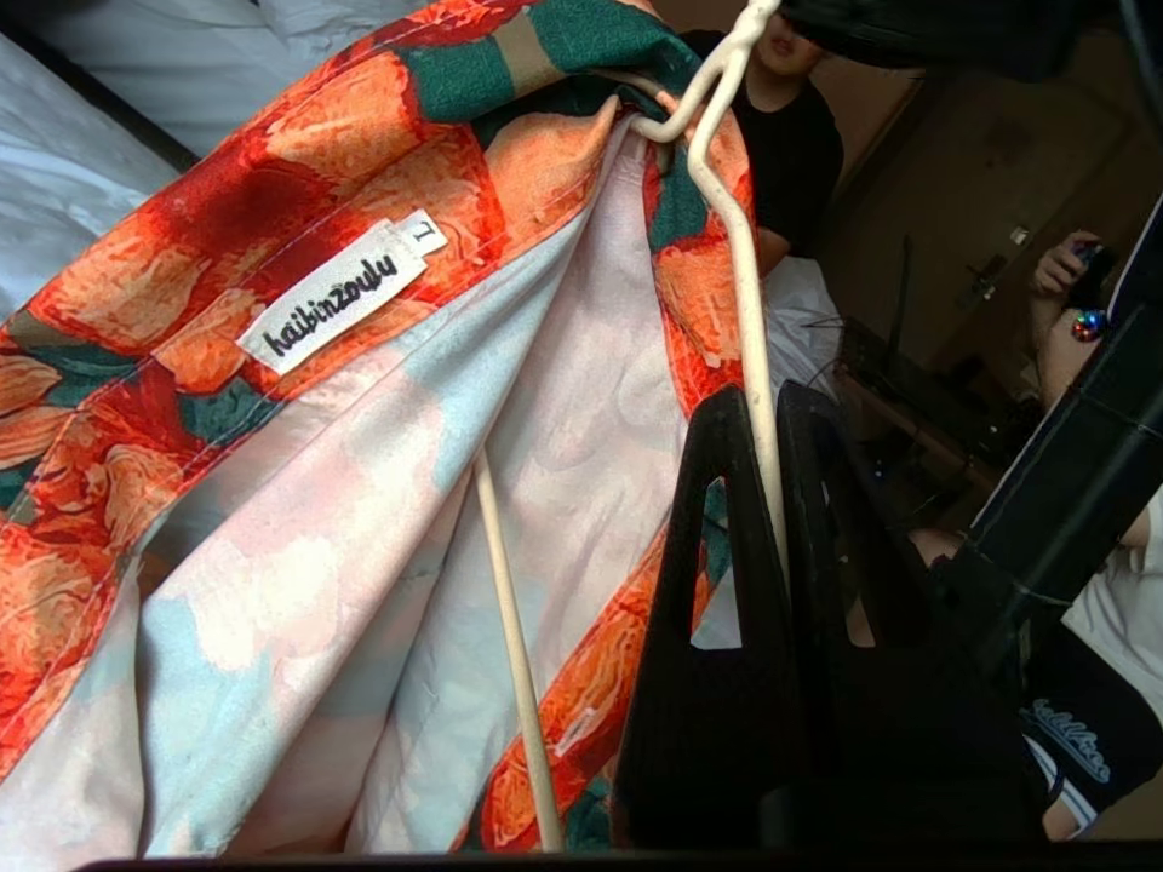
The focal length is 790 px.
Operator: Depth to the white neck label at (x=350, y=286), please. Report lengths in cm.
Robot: Close to 18 centimeters.
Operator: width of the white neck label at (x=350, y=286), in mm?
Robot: Roughly 15 millimeters.
